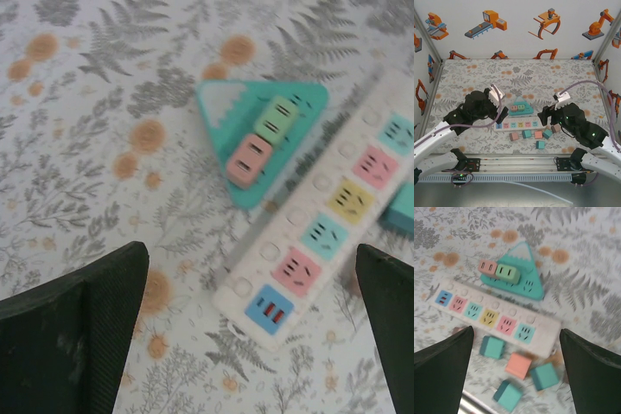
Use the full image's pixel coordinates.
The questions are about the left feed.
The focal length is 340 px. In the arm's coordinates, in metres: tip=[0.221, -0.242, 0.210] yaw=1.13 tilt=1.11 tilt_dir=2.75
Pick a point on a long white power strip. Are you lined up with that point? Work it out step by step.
Long white power strip: pixel (338, 198)
Spot straight below the gripper: (270, 270)
Error right in the image ≈ 0.064 m
Error up in the image ≈ 0.068 m
Image right, in the arm's axes = (cos(yaw), sin(yaw)) = (cos(1.13), sin(1.13)) = (0.427, 0.904)
Image up, in the arm's axes = (-sin(yaw), cos(yaw)) = (-0.904, 0.427)
Move = error right * image right + error up * image up = 0.064 * (0.427, 0.904) + 0.068 * (-0.904, 0.427) = (-0.034, 0.087) m
Goal = tip + move = (0.221, -0.242) + (-0.034, 0.087) = (0.187, -0.155) m
Length of the move = sqrt((-0.034)^2 + 0.087^2) = 0.093 m
Lined up (within 0.02 m)? 0.093 >= 0.02, so no
